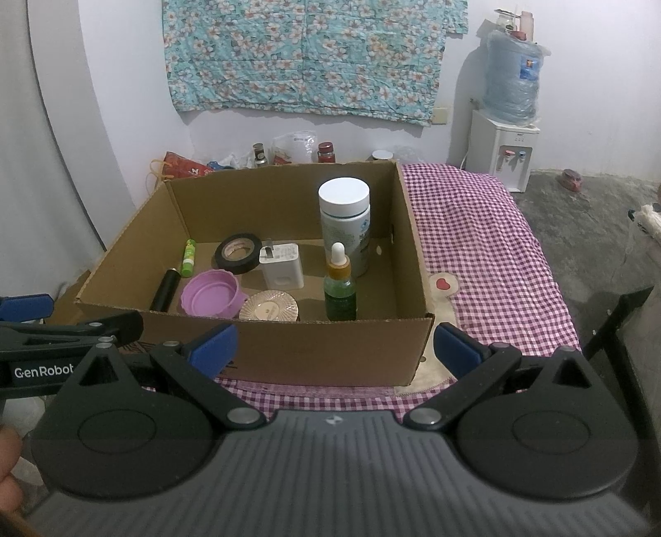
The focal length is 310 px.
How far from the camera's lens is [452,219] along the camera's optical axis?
1.411ft

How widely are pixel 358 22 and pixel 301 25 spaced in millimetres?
237

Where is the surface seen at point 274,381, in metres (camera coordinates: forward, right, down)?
(0.258, -0.056, 0.111)

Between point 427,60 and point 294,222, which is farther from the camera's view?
point 427,60

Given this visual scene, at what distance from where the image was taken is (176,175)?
0.987 meters

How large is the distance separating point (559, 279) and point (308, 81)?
52.21 inches

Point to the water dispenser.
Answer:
(505, 148)

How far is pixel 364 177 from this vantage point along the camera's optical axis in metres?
0.346

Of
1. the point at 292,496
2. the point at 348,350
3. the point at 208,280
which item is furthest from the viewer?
the point at 208,280

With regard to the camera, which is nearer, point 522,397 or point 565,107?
point 522,397

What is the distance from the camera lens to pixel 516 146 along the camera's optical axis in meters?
1.162

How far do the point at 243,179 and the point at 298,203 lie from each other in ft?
0.244

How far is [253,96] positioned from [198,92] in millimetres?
278

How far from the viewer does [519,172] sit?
1262 millimetres

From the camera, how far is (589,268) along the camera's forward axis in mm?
972

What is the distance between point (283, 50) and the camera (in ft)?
3.605

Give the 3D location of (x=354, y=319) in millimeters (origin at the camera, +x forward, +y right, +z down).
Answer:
(282, 16, 56)

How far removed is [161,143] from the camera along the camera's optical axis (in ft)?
3.606
